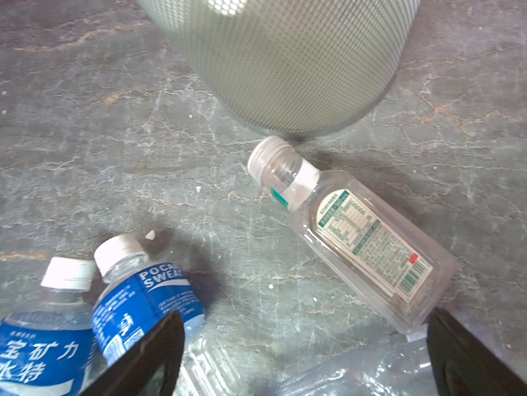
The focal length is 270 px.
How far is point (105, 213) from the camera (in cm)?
27.3
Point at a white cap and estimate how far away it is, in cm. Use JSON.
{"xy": [69, 273], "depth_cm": 21.3}
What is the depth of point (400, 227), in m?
0.178
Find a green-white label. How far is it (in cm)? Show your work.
Location: (372, 246)
Endpoints: (354, 264), (387, 226)
Apparent span = √((387 − 354)² + (264 − 226)²) = 50 px
Physical span ≈ 3.1 cm
Depth = focal length × physical span ÷ apparent span = 270 × 3.1 ÷ 50 = 16.7 cm
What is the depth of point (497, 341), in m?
0.198
